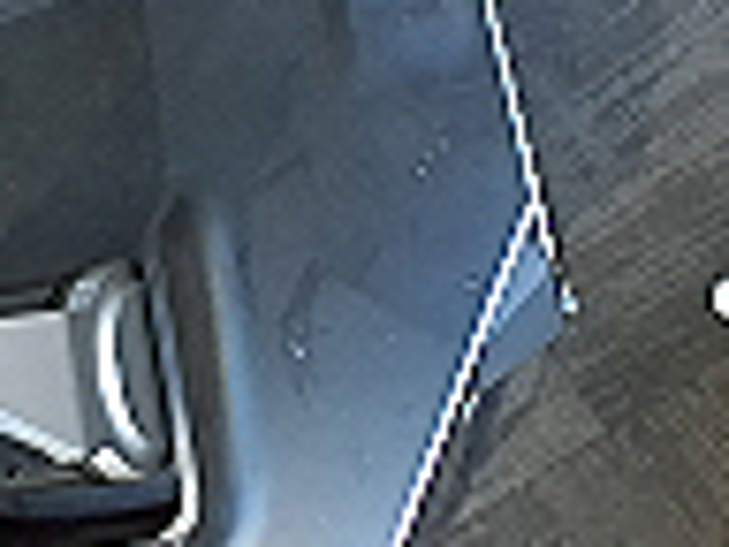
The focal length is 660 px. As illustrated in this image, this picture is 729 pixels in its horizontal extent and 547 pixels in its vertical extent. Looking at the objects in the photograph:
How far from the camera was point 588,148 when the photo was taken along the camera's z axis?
0.671 m

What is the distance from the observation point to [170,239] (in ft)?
1.327

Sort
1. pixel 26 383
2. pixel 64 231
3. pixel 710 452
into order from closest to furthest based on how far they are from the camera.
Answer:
1. pixel 26 383
2. pixel 64 231
3. pixel 710 452

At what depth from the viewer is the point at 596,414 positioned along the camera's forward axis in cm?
67.5

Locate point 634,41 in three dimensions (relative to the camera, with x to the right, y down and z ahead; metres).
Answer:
(0.255, -0.222, 0.662)

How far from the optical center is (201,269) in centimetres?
39.8

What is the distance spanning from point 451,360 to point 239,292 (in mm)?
130

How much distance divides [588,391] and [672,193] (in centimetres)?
20.4

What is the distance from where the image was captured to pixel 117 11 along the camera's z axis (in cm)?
48.6

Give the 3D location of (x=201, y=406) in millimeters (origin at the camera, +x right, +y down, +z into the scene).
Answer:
(-95, 77, 376)

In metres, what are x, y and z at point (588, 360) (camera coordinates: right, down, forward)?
(0.215, 0.084, 0.676)

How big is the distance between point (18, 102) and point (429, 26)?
32.7 centimetres

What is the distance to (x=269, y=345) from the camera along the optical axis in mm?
385

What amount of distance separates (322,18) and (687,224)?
0.417m

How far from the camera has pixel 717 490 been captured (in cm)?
65.2

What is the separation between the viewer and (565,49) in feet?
2.203

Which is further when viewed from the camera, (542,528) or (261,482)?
(542,528)

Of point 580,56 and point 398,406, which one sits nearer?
point 398,406

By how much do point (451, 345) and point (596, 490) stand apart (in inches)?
15.36

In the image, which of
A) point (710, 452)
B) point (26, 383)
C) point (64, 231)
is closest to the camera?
point (26, 383)

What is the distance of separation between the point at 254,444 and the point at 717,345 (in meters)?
0.478

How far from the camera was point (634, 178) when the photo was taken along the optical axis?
0.665 meters
